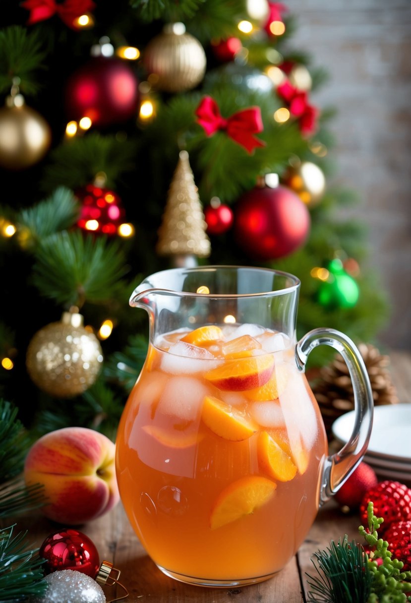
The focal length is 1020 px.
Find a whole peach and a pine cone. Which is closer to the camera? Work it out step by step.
Whole peach: pixel (73, 474), depth ≈ 81.1 cm
Pine cone: pixel (342, 385), depth ≈ 97.3 cm
Compare the depths: 81.1 < 97.3
Closer: whole peach
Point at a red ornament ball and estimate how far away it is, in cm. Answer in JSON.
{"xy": [270, 222], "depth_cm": 104.1}
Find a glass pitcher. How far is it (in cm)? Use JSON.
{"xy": [229, 425], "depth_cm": 71.2}
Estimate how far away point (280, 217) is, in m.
1.04
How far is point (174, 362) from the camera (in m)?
0.74
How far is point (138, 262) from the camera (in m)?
1.08
